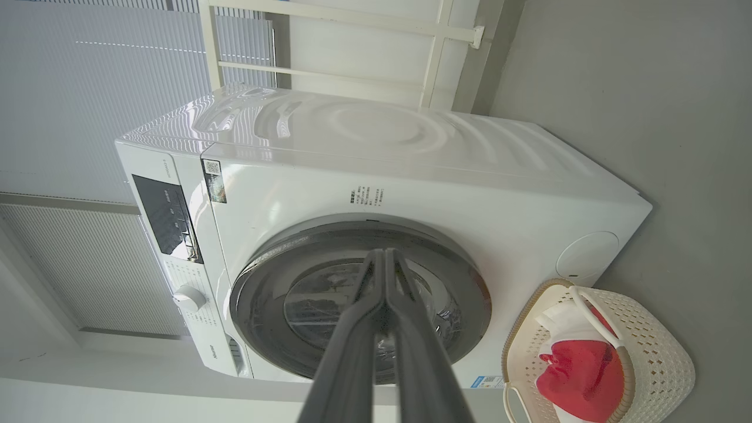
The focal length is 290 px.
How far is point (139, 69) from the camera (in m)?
1.234
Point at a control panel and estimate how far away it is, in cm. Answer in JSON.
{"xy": [167, 217], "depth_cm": 45.6}
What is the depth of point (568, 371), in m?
0.458
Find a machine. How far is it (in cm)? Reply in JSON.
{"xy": [412, 175], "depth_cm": 41.2}
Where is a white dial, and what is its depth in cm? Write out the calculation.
Pixel: (187, 298)
Edges: (178, 288), (199, 309)
Apparent span = √((199 - 178)² + (309 - 288)²) = 30 px
Physical span ≈ 5.5 cm
Depth = focal length × physical span / apparent span = 290 × 5.5 / 30 = 53.2 cm
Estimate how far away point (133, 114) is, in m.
1.333
